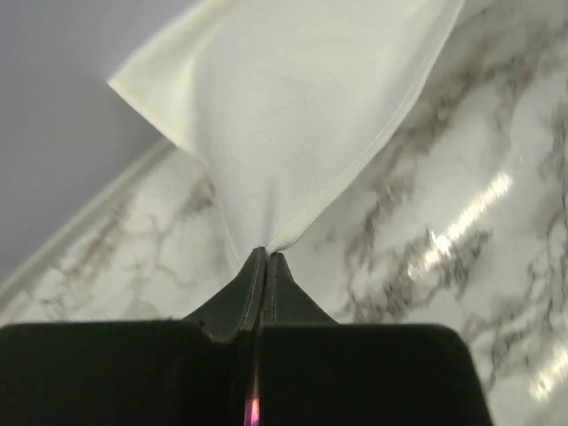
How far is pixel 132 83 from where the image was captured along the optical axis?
0.35m

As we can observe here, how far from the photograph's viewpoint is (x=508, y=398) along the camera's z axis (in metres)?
0.28

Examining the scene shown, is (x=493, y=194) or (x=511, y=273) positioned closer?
(x=511, y=273)

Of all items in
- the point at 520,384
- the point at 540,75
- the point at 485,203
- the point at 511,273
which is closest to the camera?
the point at 520,384

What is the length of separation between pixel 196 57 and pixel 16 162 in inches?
8.18

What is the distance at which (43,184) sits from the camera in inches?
14.81

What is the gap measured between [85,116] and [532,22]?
19.70 inches

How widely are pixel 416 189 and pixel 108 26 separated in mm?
331

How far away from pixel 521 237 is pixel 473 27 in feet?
0.83

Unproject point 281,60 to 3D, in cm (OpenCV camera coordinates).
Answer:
(-0.4, -14.1, 31.3)

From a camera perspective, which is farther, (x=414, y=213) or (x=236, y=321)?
(x=414, y=213)

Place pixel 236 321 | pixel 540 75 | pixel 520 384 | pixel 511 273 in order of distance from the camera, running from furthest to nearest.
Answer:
pixel 540 75 > pixel 511 273 > pixel 520 384 > pixel 236 321

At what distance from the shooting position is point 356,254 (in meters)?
0.35

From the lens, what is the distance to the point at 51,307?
403mm

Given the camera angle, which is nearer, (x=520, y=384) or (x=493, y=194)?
(x=520, y=384)

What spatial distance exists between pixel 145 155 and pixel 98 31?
0.530 feet

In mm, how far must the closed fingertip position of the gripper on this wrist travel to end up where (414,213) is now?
242

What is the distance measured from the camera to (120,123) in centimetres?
39.0

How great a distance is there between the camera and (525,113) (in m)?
0.36

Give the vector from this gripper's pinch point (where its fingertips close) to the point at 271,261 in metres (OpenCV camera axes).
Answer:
(0.001, -0.002, -0.020)

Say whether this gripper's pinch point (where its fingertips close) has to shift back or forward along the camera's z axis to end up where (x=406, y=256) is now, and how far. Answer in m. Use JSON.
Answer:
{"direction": "forward", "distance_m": 0.188}

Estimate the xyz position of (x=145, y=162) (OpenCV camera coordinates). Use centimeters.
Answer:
(-17.9, -6.9, 44.2)

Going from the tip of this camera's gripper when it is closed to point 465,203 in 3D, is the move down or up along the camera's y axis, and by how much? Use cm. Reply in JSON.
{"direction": "up", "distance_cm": 3.2}

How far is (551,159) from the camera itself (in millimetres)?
337

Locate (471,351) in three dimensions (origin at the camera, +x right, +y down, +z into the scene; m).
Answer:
(0.161, 0.116, 0.300)

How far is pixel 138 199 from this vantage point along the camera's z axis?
1.399 feet
